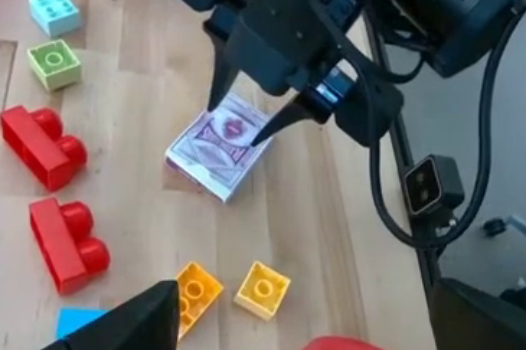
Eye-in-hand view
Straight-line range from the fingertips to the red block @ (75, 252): 254 millimetres.
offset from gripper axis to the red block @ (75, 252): Left by 142 millimetres / down by 78 millimetres.
